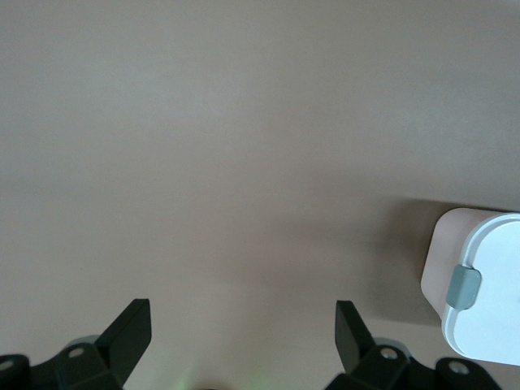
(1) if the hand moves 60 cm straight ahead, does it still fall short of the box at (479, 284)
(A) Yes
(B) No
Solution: B
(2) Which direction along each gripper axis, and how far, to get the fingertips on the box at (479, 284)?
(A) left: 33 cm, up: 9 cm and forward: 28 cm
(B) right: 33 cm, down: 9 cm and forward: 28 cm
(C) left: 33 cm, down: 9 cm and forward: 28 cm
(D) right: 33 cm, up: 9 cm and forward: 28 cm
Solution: B
